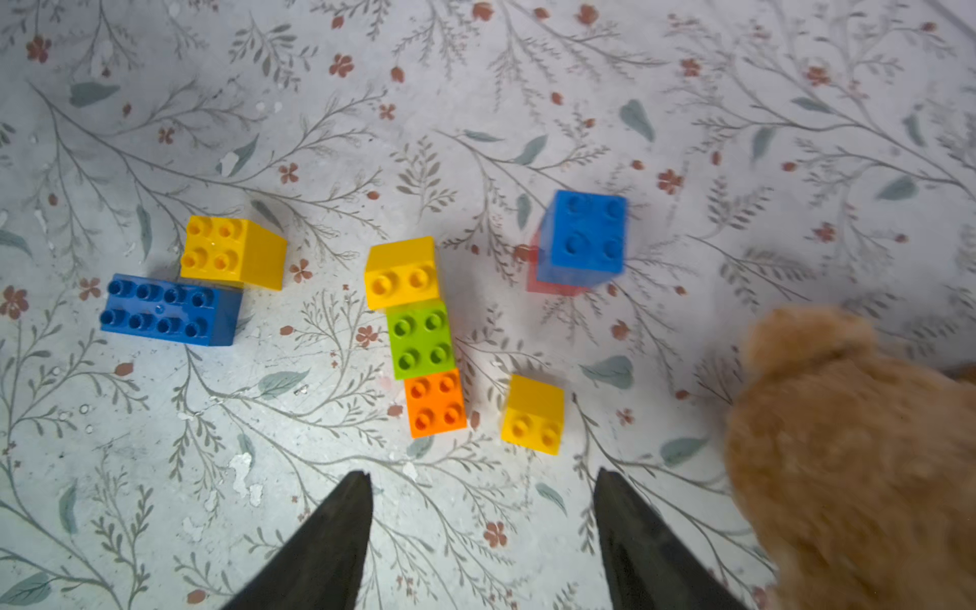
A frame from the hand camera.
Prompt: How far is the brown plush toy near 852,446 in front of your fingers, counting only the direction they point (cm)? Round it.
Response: 4cm

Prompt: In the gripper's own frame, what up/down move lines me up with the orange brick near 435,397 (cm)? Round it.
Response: 4cm down

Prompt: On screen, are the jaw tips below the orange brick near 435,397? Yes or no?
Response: yes

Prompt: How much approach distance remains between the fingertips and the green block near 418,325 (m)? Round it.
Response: 0.09m

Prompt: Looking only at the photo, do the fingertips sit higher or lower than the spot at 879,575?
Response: higher

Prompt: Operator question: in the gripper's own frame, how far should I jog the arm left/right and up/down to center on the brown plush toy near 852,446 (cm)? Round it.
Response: 15cm right, 2cm down

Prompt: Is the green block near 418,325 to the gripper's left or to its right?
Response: left

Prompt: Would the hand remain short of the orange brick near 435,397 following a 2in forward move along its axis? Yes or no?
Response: yes

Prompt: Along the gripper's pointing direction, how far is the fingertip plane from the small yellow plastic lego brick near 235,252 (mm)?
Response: 111mm

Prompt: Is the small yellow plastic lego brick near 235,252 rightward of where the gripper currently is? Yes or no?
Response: no

